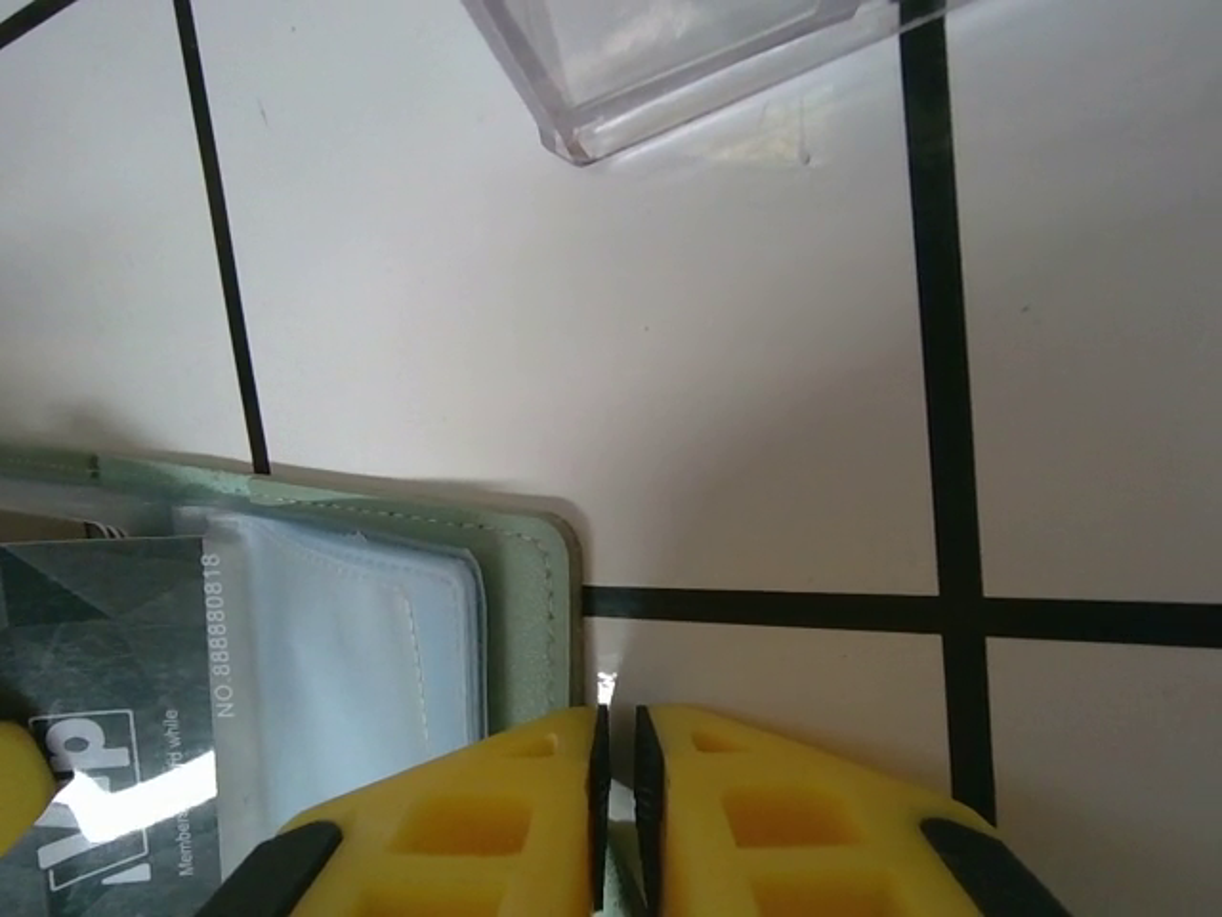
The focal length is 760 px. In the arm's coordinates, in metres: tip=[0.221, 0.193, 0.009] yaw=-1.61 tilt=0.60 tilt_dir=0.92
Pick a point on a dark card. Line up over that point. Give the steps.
Dark card: pixel (94, 667)
Going straight down, the gripper lands at: (629, 742)
Offset right in the image ≈ -0.082 m
Offset up in the image ≈ 0.003 m
Image right, in the arm's axes = (cos(yaw), sin(yaw)) = (cos(-1.61), sin(-1.61)) = (-0.039, -0.999)
Image up, in the arm's axes = (-sin(yaw), cos(yaw)) = (0.999, -0.039)
Move = offset right × image right + offset up × image up = -0.082 × (-0.039, -0.999) + 0.003 × (0.999, -0.039) = (0.006, 0.082) m
Goal = tip + move = (0.221, 0.193) + (0.006, 0.082) = (0.227, 0.275) m
Length of the move = √(0.006² + 0.082²) = 0.082 m
Lined up to begin with (within 0.02 m)? 0.082 ≥ 0.02, so no
